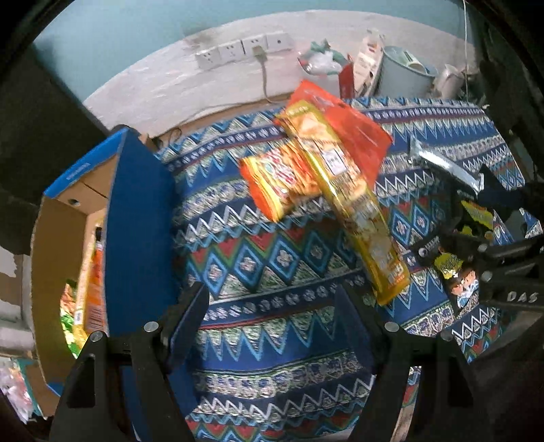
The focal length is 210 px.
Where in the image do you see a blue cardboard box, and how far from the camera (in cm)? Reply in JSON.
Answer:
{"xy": [136, 238], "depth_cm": 16.9}

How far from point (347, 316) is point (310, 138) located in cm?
15.9

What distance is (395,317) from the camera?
0.180 m

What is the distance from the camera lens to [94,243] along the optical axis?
20.1 cm

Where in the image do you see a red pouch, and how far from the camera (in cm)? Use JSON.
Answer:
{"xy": [350, 136], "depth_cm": 21.1}

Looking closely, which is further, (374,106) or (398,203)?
(374,106)

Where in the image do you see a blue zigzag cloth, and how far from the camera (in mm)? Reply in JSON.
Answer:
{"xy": [272, 357], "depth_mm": 171}

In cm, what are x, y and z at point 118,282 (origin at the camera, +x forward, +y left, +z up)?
(13.0, 12.1, -4.2)

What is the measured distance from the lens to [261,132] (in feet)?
0.856

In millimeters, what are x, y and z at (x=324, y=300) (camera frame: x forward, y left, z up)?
(195, -54, -71)

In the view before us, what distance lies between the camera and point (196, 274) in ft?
0.712

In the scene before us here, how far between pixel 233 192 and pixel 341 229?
128 mm

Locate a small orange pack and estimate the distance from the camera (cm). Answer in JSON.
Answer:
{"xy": [279, 184], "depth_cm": 20.5}

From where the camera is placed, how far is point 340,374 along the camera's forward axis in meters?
0.162

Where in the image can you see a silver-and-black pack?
(445, 167)

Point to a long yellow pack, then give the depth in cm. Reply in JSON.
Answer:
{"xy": [354, 204], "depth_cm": 17.9}

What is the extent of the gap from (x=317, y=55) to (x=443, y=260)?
0.719 metres

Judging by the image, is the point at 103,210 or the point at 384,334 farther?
the point at 103,210

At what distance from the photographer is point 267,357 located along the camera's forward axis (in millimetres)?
171

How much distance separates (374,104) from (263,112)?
0.174 metres

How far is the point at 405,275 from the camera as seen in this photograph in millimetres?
174

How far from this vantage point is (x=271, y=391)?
0.509 feet

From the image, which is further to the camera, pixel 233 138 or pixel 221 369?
pixel 233 138
